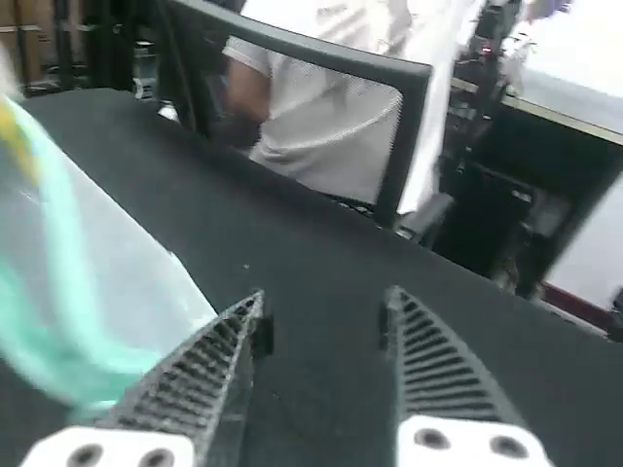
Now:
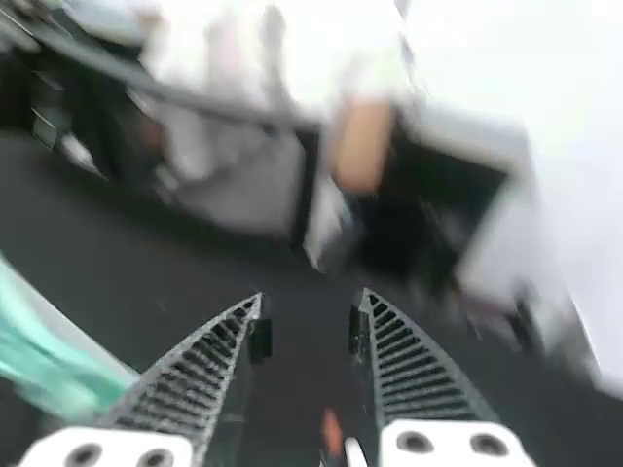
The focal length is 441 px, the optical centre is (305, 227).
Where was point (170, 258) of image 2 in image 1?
[250, 217]
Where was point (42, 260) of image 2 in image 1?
[129, 207]
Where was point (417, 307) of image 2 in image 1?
[510, 298]
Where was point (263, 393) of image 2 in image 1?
[338, 367]
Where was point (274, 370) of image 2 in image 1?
[350, 344]
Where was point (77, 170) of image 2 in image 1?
[169, 124]
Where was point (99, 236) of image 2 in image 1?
[183, 189]
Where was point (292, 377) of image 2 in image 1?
[369, 354]
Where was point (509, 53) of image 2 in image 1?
out of view
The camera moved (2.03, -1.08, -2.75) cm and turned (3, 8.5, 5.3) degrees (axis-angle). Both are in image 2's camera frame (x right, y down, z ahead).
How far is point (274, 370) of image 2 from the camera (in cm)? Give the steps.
In image 1: (350, 344)
Lens distortion: small
Without the rotation = (350, 344) rotated by (-3, -8.5, -5.3) degrees = (296, 367)
Shift in x = 296 − 274 = 22 px
Pixels from centre = 296 − 305 = -9 px
Depth = (focal length × move right − pixels from centre × move ahead) / shift = (441 × 2.03 − (-9) × (-2.75)) / 22 = (895.23 − 24.75) / 22 = 870.48 / 22 = 39.6 cm
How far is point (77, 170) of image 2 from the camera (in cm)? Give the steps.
In image 1: (169, 124)
Lens distortion: small
Without the rotation = (169, 124) rotated by (-3, -8.5, -5.3) degrees = (87, 159)
Shift in y = 159 − 170 = -11 px
Pixels from centre = 159 − 227 = -68 px
Depth = (focal length × move down − pixels from centre × move ahead) / shift = (441 × (-1.08) − (-68) × (-2.75)) / (-11) = (-476.28 − 187) / (-11) = -663.28 / (-11) = 60.3 cm
